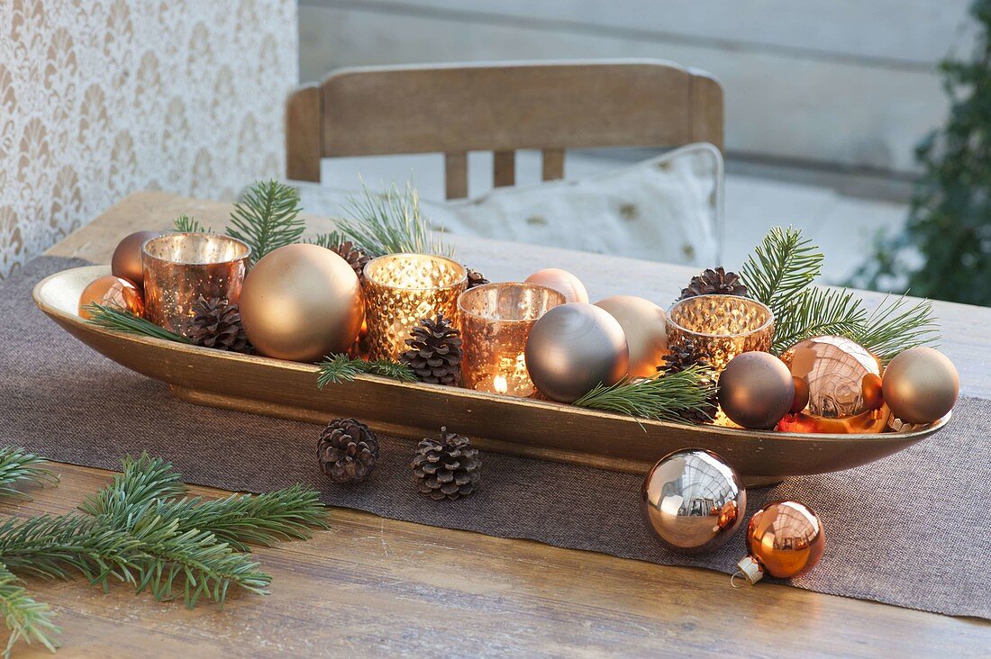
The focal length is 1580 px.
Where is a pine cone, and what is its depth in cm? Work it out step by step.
Pixel: (683, 363)
Endpoints: (677, 346), (707, 422)
Size in the image = √((707 − 677)² + (422 − 346)²) = 82 px
Physical size ≈ 5.1 cm
Depth = focal length × physical size ÷ size in the image = 1580 × 5.1 ÷ 82 = 98.3 cm
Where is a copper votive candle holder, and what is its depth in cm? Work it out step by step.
Pixel: (501, 334)
Endpoints: (484, 391), (516, 284)
Size in the image = √((516 − 484)² + (391 − 284)²) = 112 px
Physical size ≈ 7.2 cm
Depth = focal length × physical size ÷ size in the image = 1580 × 7.2 ÷ 112 = 101.6 cm
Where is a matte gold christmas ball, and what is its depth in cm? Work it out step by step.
Pixel: (301, 303)
Endpoints: (240, 305), (364, 302)
Size in the image = √((364 − 240)² + (305 − 302)²) = 124 px
Physical size ≈ 7.9 cm
Depth = focal length × physical size ÷ size in the image = 1580 × 7.9 ÷ 124 = 100.7 cm
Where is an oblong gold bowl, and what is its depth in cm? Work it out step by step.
Pixel: (457, 404)
Endpoints: (40, 307), (942, 425)
Size in the image = √((942 − 40)² + (425 − 307)²) = 910 px
Physical size ≈ 58.4 cm
Depth = focal length × physical size ÷ size in the image = 1580 × 58.4 ÷ 910 = 101.4 cm
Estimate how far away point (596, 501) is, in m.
0.992
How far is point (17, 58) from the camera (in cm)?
125.2
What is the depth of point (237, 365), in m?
1.025
